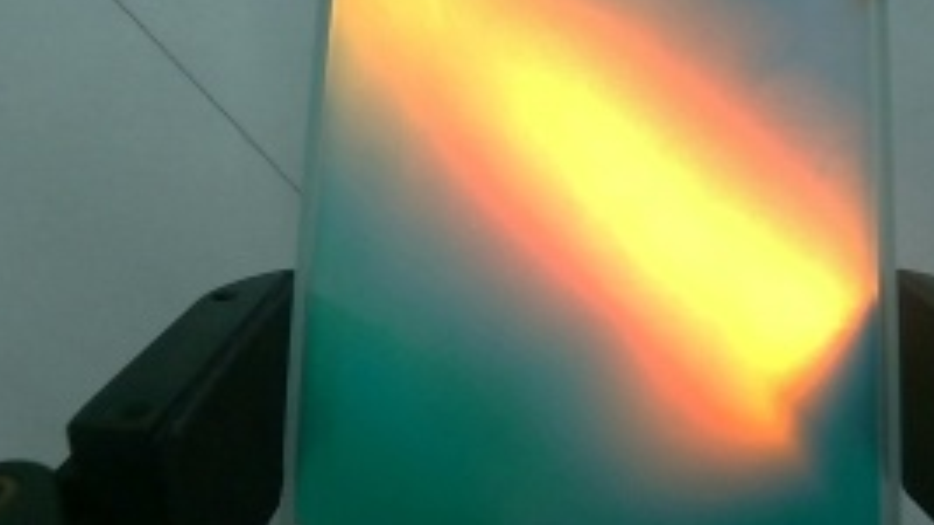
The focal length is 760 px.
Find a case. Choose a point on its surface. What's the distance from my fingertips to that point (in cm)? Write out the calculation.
Where the fingertips would meet: at (576, 323), depth ~ 11.2 cm
Case: at (589, 211), depth ~ 8.2 cm
Ahead = object depth - fingertip depth = 8.2 - 11.2 = -3.0 cm
Right of the fingertips ~ -0.1 cm
Down from the fingertips ~ -1.4 cm
Total distance = sqrt(ahead**2 + right**2 + down**2) = sqrt((-3.0)**2 + (-0.1)**2 + (-1.4)**2) = 3.3 cm
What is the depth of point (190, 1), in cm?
14.2
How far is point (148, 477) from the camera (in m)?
0.061
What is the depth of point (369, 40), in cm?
8.4
